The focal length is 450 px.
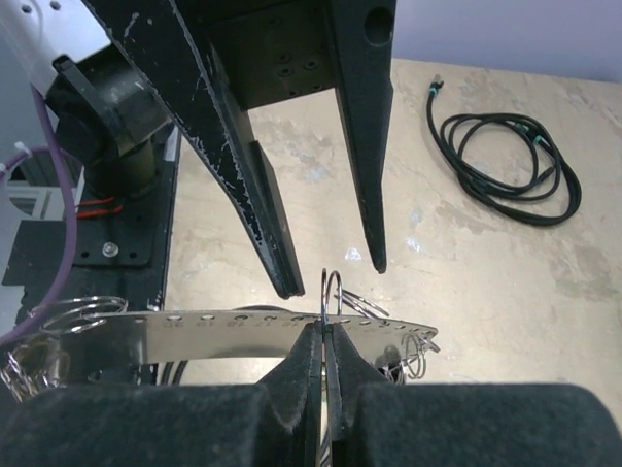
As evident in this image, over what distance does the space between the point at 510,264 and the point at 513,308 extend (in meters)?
0.06

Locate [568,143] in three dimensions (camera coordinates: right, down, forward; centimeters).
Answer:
(36.6, -12.7, 61.5)

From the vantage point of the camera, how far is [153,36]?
0.11m

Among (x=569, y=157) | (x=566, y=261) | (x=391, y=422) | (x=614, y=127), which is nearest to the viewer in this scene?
(x=391, y=422)

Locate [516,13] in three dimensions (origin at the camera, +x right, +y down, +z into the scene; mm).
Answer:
(302, -322, 641)

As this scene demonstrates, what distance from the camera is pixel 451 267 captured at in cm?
46.9

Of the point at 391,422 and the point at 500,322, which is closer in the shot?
the point at 391,422

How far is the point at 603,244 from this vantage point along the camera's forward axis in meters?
0.52

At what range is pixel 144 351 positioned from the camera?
149 mm

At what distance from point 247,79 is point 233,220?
12.38 inches

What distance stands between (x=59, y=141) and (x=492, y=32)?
1.986ft

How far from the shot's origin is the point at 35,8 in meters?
0.32

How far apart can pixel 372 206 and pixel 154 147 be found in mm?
391

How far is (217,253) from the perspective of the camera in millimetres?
438

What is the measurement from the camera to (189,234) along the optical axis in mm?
444

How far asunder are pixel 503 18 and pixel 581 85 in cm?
18.3

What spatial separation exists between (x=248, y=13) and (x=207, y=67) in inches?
0.92

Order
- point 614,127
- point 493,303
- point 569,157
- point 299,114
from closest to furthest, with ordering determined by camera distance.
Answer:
point 493,303 → point 299,114 → point 569,157 → point 614,127

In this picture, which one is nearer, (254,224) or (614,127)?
(254,224)

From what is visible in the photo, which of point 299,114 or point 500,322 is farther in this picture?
point 299,114

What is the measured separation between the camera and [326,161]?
0.53 meters

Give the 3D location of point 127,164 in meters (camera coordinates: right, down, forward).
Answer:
(-0.162, -0.061, 0.403)

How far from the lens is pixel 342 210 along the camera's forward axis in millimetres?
488
